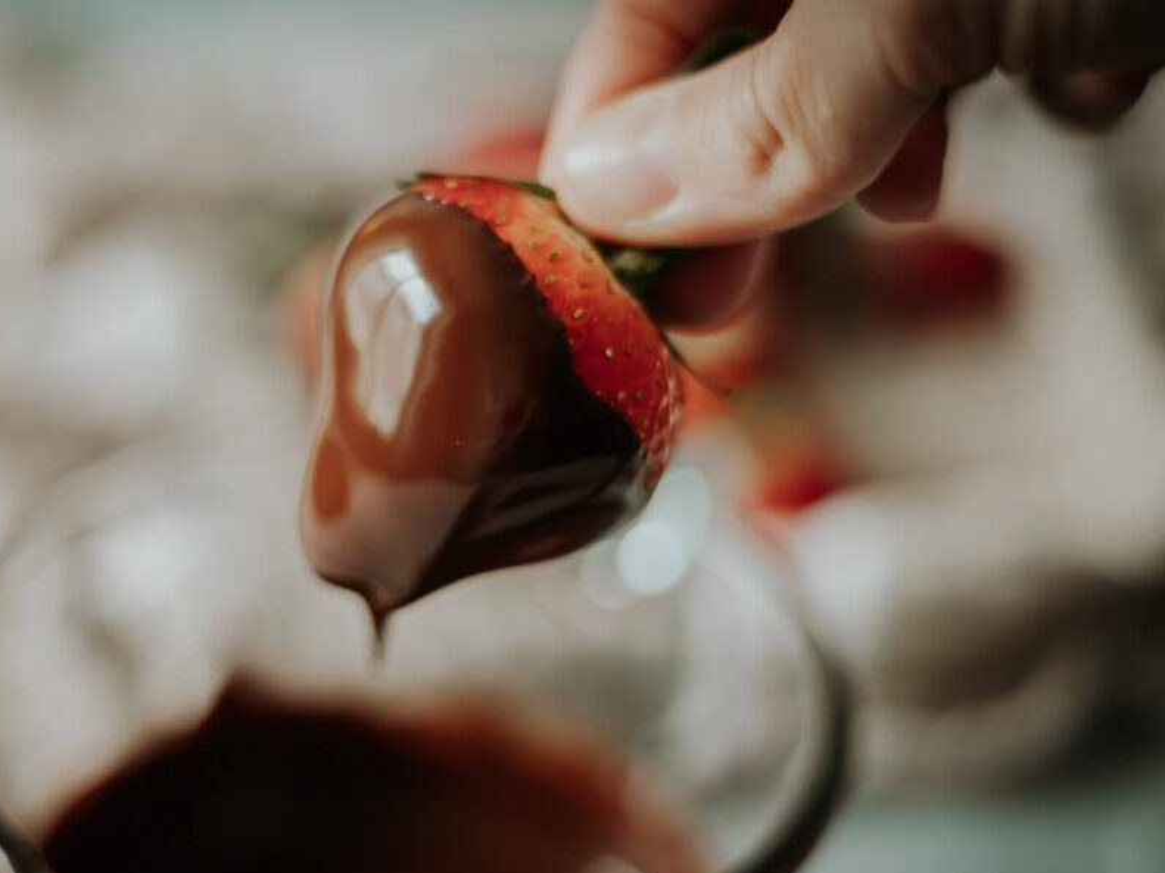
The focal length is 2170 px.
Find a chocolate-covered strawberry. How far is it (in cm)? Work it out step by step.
Position in the image: (479, 393)
Edge pixels: (380, 617), (551, 200)
Span in the image = sqrt((551 - 380)^2 + (617 - 200)^2) = 451 px
True span ≈ 4.5 cm
Depth = focal length * true span / span in the image = 2170 * 4.5 / 451 = 21.7 cm
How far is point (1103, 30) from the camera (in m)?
0.221
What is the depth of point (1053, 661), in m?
0.299
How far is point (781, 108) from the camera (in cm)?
22.5
